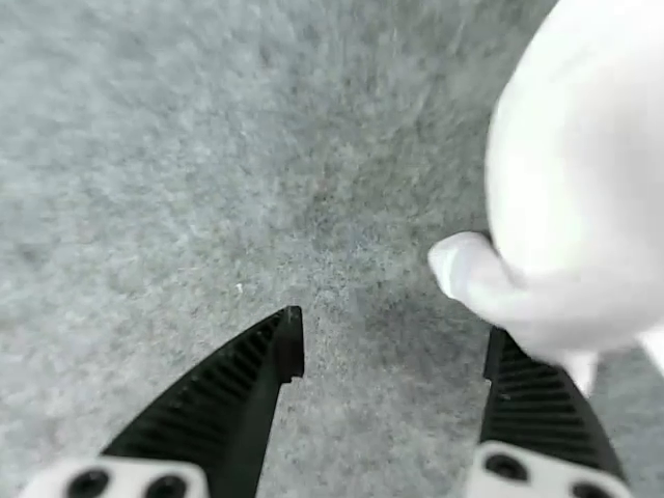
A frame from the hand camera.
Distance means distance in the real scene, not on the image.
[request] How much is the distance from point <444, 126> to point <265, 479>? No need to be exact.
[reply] ~14 centimetres
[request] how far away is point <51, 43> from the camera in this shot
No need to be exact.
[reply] ~13 centimetres
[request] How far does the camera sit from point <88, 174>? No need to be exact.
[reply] ~14 centimetres
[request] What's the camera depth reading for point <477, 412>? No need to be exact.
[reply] ~17 centimetres
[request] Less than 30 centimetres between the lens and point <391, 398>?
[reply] Yes
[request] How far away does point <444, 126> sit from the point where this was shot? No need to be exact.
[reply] ~14 centimetres
